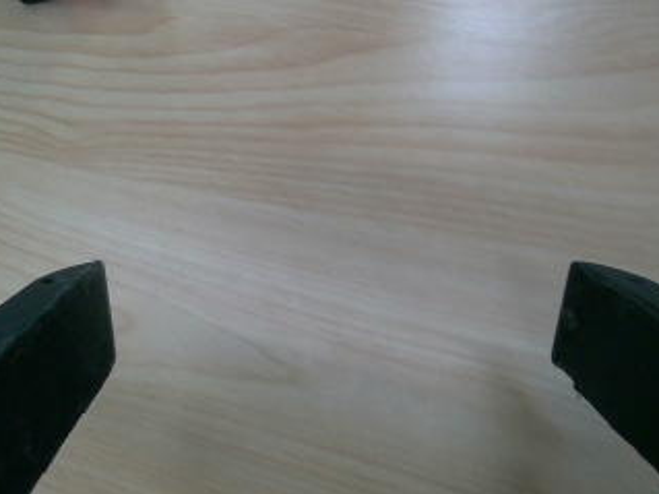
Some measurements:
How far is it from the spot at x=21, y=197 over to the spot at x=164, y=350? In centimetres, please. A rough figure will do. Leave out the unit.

8

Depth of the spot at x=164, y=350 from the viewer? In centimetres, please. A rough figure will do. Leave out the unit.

12

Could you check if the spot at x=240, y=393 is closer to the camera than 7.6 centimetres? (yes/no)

No

